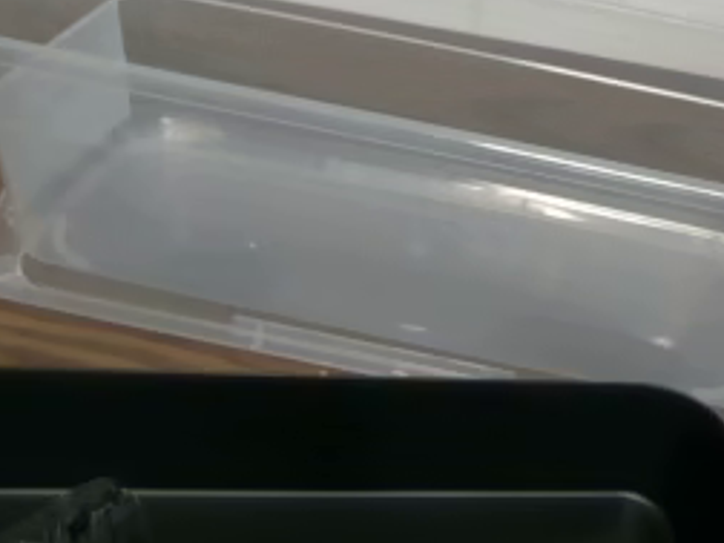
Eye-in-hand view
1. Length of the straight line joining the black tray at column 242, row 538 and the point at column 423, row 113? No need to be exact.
approximately 8 inches
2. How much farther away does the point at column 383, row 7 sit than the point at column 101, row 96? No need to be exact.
approximately 3 inches
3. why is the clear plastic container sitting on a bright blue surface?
the surface under it is actually brown and looks like wood, not bright blue.
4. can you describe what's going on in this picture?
a see-through plastic container with nothing obvious inside sits on a brown wood-look surface. in front of it is the rounded edge of something black, with a dark, rough-looking object at the bottom left. the view is close up and a bit blurry.
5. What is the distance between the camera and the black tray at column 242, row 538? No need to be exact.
approximately 11 inches
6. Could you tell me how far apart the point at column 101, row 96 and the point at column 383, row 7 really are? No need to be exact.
approximately 5 inches
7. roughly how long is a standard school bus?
about 35 to 40 feet
